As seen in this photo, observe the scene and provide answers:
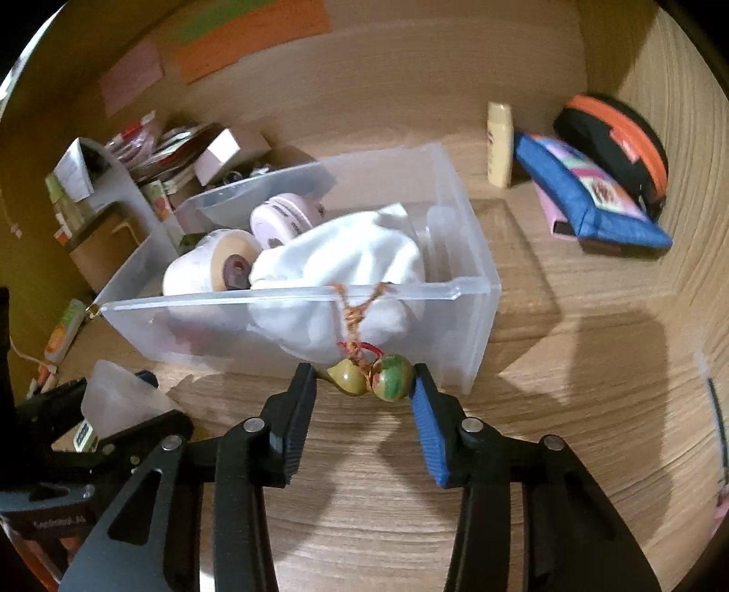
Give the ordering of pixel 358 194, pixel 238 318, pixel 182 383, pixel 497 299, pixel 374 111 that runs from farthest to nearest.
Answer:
1. pixel 374 111
2. pixel 358 194
3. pixel 182 383
4. pixel 238 318
5. pixel 497 299

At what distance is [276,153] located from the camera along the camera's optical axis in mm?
320

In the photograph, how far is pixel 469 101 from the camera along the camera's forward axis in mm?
248

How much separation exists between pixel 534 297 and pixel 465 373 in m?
0.095

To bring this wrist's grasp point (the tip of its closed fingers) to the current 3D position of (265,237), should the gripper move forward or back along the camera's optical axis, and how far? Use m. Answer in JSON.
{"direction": "forward", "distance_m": 0.065}

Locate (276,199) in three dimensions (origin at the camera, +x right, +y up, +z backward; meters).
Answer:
(-0.061, 0.076, -0.191)

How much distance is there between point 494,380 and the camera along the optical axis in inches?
5.35

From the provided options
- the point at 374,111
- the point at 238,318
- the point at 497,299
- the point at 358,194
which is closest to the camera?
the point at 497,299

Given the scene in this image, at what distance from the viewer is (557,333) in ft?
0.476

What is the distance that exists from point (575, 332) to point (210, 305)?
0.207 metres

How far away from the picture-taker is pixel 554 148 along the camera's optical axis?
0.635ft

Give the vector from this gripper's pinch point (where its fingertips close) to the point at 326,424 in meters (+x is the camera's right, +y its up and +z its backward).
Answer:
(-0.019, -0.027, -0.009)

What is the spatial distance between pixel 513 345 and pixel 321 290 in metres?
0.120

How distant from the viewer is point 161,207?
0.261m

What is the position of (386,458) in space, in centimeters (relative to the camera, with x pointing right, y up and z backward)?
(1.2, -7.4, -11.9)

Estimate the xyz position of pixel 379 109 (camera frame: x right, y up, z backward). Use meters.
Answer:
(0.023, 0.227, -0.272)

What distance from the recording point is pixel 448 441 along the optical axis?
0.070 m

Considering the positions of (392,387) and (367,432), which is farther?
(367,432)

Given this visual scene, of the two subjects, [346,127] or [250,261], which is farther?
[346,127]

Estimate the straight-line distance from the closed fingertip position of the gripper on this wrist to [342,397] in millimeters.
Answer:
26

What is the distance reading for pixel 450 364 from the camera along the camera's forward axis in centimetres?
11.7

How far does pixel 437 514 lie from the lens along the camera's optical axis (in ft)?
0.310

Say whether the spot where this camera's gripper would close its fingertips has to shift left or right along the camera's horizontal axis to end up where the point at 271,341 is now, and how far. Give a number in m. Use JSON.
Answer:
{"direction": "left", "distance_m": 0.043}

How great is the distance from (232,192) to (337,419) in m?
0.222

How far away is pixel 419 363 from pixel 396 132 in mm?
289

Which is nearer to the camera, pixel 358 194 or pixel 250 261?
pixel 250 261

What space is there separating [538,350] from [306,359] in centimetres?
13.3
